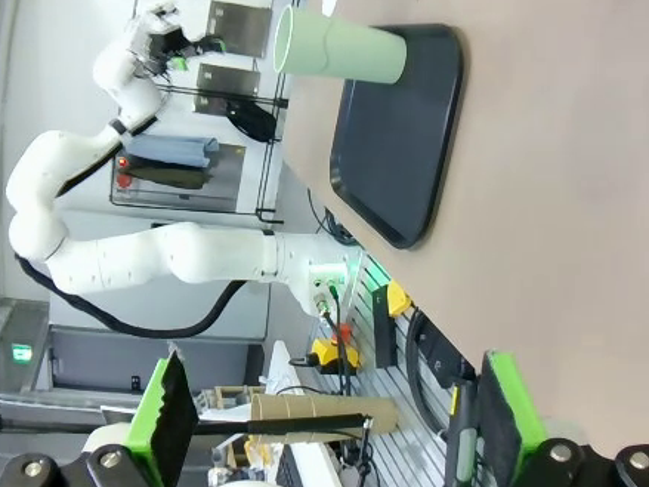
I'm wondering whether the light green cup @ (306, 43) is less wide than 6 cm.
No.
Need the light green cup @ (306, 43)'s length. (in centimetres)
17.1 cm.
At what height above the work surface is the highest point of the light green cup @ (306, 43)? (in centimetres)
15.9 cm.
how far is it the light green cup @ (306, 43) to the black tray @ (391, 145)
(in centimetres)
17.5 cm.
